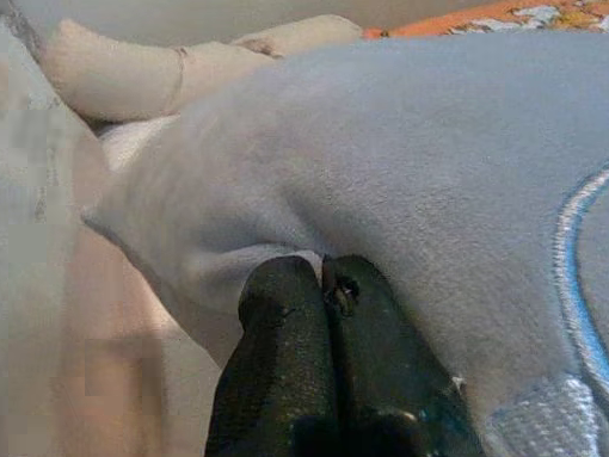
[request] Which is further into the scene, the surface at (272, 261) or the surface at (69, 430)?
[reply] The surface at (69, 430)
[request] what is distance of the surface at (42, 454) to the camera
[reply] About 0.253m
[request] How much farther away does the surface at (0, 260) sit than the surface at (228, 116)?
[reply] About 0.167m
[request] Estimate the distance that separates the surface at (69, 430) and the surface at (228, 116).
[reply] About 0.252m
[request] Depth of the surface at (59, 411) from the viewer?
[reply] About 0.305m
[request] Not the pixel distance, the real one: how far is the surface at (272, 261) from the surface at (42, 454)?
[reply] About 0.240m
